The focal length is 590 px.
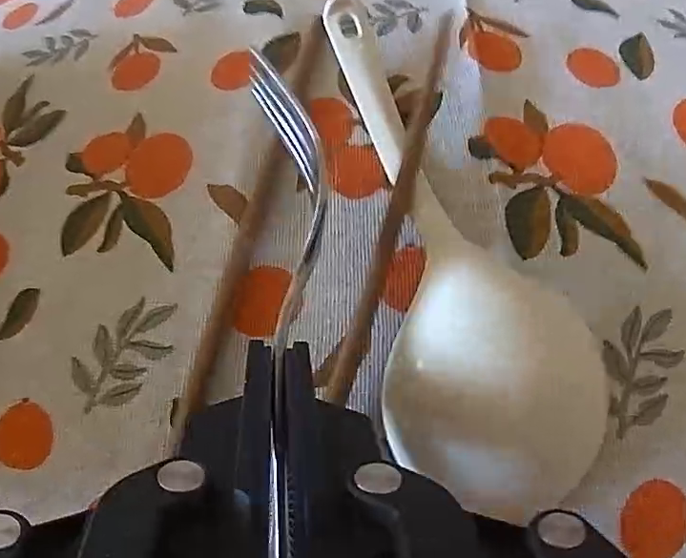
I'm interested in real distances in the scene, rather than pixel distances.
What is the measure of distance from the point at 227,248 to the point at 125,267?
32 millimetres

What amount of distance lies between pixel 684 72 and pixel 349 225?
0.475 feet

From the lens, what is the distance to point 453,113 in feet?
0.608

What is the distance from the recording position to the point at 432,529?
0.244ft

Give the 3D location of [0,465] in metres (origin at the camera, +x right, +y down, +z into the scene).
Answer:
(-0.095, 0.056, 0.141)

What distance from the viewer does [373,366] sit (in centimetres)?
14.9

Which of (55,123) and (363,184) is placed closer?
(363,184)

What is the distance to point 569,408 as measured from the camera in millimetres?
125

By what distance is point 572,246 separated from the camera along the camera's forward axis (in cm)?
15.9

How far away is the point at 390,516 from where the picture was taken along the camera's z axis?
0.255ft

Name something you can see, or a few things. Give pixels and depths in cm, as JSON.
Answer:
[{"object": "metal fork", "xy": [315, 184], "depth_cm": 17.3}, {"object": "white spoon", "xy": [488, 375], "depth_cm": 12.8}]

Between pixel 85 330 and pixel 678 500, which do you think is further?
pixel 85 330

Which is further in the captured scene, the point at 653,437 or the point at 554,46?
the point at 554,46

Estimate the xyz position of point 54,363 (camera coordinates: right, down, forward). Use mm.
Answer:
(-83, 26, 155)

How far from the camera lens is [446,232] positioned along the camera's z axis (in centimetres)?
15.6

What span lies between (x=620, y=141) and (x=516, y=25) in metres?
0.065

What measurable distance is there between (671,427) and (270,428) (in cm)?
10.6

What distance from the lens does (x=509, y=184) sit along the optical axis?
6.71 inches
